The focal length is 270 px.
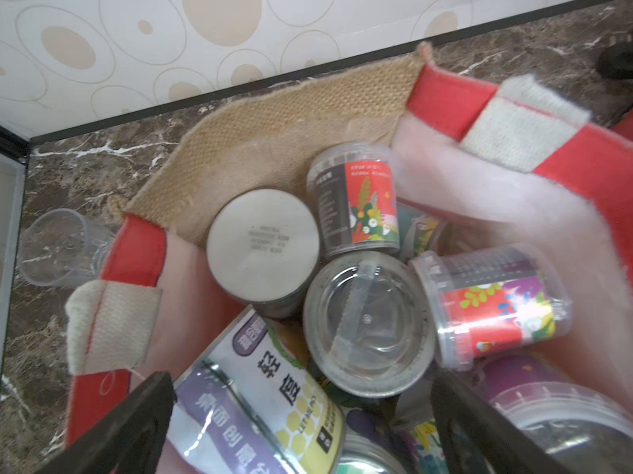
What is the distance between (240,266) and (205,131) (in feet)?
0.282

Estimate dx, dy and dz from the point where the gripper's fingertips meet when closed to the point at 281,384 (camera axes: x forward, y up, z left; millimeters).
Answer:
(37, -19, 13)

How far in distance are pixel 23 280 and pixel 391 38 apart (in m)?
0.671

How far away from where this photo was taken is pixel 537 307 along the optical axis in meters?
0.146

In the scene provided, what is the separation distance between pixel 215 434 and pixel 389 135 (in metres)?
0.180

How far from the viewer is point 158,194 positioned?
129mm

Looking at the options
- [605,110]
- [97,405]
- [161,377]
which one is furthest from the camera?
[605,110]

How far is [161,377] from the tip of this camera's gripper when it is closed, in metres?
0.048

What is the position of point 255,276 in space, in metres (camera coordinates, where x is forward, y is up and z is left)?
(0.180, -0.025, 0.042)

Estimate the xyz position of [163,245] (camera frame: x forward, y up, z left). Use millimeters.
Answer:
(145, -5, 86)

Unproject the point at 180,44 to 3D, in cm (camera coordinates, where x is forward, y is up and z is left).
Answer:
(38.3, 26.8, 20.2)

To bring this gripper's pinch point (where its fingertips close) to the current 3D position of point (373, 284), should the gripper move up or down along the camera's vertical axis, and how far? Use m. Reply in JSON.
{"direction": "up", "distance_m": 0.022}

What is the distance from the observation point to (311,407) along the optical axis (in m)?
0.137

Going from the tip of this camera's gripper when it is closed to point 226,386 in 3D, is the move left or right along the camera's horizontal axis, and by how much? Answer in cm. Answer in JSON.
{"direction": "left", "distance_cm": 3.7}

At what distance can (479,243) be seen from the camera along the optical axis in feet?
0.674

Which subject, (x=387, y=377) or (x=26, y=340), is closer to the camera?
(x=387, y=377)

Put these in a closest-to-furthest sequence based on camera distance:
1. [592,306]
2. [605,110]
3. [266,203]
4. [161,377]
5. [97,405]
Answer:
[161,377] < [97,405] < [592,306] < [266,203] < [605,110]

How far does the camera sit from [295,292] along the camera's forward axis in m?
0.179

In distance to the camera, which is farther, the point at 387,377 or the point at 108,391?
the point at 387,377

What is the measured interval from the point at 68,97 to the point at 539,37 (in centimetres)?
74.8

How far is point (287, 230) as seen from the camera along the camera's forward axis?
19.4 cm

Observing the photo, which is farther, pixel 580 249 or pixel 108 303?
pixel 580 249

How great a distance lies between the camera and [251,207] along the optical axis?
19.9cm

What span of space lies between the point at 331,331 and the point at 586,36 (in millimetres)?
577

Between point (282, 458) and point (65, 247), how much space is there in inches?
14.65

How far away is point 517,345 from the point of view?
0.152m

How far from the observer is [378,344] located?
0.164 m
